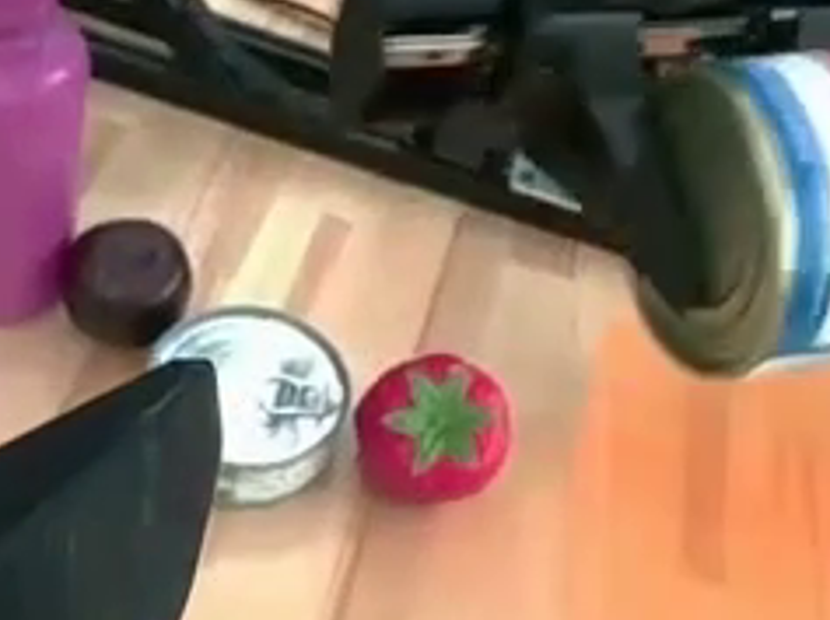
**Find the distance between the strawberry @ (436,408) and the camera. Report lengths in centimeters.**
47.1 cm or so.

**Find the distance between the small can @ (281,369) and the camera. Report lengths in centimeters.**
49.3 cm or so.

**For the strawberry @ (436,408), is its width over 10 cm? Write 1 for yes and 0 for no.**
0

